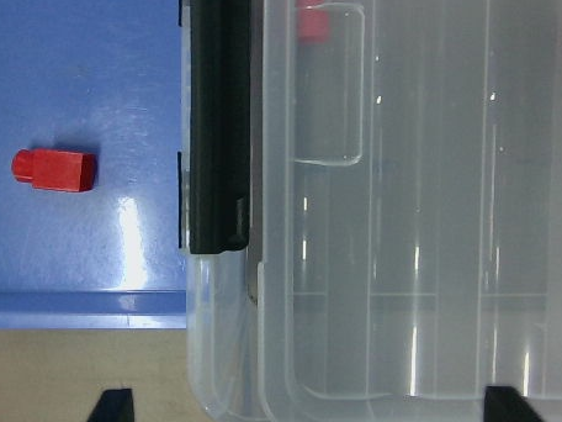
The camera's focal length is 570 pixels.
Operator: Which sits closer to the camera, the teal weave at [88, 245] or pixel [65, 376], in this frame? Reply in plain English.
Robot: I don't see the teal weave anywhere in the frame.
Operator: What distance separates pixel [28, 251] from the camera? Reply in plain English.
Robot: Somewhere near 47.6 centimeters.
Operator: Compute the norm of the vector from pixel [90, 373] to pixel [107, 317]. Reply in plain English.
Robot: Somewhere around 6.3 centimeters.
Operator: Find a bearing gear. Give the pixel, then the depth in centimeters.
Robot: I can't tell, because I don't see any bearing gear.
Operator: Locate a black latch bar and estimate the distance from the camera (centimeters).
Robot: [218, 88], 30.1 centimeters
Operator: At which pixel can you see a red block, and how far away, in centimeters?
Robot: [53, 168], 44.7 centimeters
